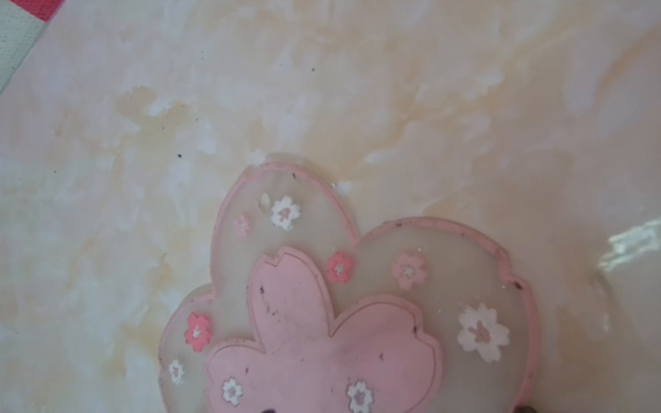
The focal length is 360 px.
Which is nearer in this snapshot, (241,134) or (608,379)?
(608,379)

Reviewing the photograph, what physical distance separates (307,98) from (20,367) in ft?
0.78

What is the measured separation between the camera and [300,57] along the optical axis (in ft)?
0.43

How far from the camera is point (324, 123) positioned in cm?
12.5

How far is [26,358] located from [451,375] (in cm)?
25.1

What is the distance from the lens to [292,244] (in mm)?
132

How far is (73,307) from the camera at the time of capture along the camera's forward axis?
0.21 meters

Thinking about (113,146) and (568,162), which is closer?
(568,162)

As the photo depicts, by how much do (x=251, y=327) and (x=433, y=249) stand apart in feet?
0.26

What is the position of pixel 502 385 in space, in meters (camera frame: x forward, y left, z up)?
(0.090, -0.048, -0.047)

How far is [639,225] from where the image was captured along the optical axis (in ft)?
0.24

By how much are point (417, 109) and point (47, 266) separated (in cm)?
22.1

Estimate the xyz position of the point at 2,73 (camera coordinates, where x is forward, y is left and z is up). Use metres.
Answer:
(0.296, 0.220, 0.084)

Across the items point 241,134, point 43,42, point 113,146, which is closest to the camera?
point 241,134

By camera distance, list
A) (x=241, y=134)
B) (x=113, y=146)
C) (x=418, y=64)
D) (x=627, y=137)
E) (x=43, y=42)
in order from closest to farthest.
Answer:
(x=627, y=137)
(x=418, y=64)
(x=241, y=134)
(x=113, y=146)
(x=43, y=42)

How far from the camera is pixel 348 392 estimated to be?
11.8cm

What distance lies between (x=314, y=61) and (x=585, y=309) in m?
0.11

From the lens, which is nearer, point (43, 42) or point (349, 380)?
point (349, 380)

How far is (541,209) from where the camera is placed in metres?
0.09

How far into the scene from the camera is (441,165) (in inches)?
4.01

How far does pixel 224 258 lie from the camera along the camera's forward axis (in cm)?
15.1

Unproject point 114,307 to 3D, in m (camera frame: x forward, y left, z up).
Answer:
(0.191, 0.101, -0.046)

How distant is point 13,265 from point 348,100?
236 mm
